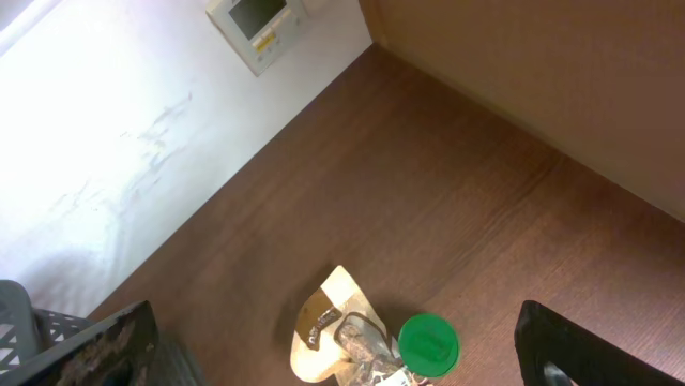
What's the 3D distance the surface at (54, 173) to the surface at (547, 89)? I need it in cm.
Around 66.2 cm.

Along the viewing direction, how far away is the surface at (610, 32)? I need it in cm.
Around 31.9 cm.

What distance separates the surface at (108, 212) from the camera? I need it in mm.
Its depth is about 562 mm.

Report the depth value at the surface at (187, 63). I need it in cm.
The camera is 49.2 cm from the surface at (187, 63).

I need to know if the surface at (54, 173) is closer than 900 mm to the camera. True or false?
true

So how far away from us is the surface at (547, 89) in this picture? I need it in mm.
Around 433 mm.

